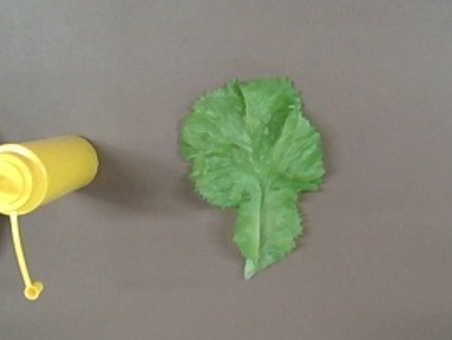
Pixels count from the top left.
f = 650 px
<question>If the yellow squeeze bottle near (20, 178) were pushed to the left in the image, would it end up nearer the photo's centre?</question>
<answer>no</answer>
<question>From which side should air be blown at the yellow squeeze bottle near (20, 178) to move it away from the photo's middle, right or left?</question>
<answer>right</answer>
